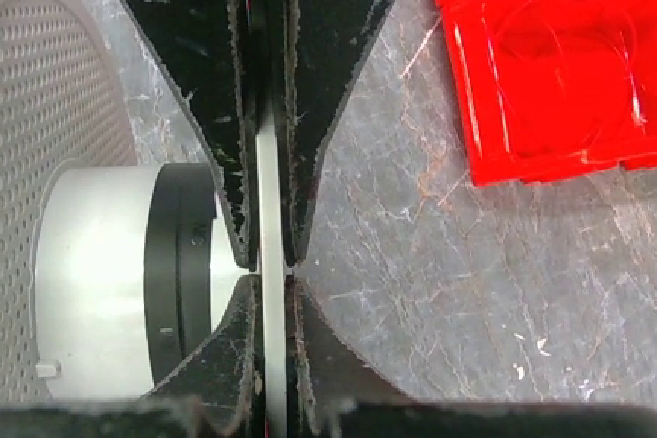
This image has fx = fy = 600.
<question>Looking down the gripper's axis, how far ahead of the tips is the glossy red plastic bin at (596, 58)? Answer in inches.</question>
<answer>11</answer>
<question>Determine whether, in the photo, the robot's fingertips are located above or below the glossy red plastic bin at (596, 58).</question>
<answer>below</answer>
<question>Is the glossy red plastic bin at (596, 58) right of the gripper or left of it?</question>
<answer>right</answer>
